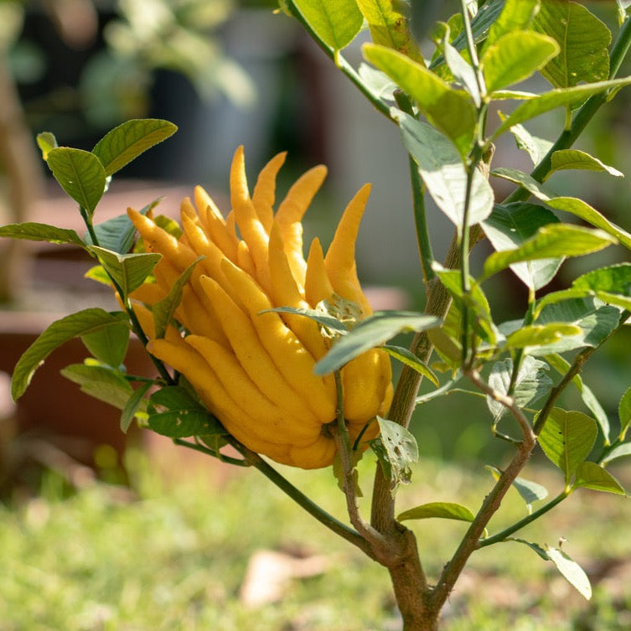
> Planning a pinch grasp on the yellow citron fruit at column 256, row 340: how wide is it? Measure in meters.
Something like 0.127 meters.
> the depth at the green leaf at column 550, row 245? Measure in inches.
The camera is 26.8 inches from the green leaf at column 550, row 245.
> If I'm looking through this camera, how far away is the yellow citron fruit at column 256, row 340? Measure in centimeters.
81.2 centimeters, roughly.
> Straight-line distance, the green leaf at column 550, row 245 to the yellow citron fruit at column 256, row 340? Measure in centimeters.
Best guess: 20.3 centimeters.
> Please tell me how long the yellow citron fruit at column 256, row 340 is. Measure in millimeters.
I'd say 188 millimeters.
